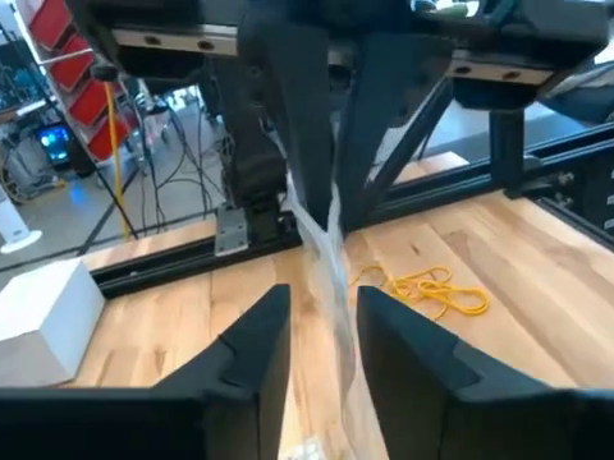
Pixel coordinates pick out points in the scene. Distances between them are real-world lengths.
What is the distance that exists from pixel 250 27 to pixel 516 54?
102 millimetres

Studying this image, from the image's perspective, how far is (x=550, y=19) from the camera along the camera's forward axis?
0.464ft

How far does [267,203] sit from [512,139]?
348mm

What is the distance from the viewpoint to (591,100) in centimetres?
146.3

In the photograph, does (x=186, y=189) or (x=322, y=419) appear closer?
(x=322, y=419)

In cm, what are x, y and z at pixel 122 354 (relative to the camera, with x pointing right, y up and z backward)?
(-22.1, -14.9, -48.3)

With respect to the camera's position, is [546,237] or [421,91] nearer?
[421,91]

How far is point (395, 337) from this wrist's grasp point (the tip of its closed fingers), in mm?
33

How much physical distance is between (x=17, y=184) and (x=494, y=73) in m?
4.68

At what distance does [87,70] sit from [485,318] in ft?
12.13

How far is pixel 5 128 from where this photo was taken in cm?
389.4

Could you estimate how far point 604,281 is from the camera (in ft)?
1.35

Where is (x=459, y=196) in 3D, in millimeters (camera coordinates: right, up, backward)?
(220, 49, -607)

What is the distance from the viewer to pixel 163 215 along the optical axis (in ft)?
9.04

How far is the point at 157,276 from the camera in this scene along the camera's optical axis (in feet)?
1.95

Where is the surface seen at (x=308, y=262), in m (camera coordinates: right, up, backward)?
(0.002, -0.044, -0.557)

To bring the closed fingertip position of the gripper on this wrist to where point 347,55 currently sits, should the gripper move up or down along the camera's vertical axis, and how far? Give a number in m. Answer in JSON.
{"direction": "up", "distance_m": 0.087}

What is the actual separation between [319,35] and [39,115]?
15.866 feet

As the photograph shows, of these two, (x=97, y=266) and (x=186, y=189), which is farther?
(x=186, y=189)

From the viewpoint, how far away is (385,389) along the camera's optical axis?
85 millimetres

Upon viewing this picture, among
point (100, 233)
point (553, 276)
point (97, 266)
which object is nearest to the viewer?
point (553, 276)

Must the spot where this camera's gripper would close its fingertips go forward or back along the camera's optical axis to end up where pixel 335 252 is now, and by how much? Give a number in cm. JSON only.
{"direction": "forward", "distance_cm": 3.0}

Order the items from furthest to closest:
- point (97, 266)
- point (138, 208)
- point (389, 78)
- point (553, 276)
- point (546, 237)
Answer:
point (138, 208), point (97, 266), point (546, 237), point (553, 276), point (389, 78)

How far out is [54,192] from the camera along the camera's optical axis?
3.92 meters

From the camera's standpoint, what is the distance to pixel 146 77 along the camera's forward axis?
0.578 ft

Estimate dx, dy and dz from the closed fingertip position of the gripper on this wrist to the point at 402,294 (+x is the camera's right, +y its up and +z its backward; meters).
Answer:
(0.099, -0.052, -0.354)

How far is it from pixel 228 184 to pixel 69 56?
11.034 ft
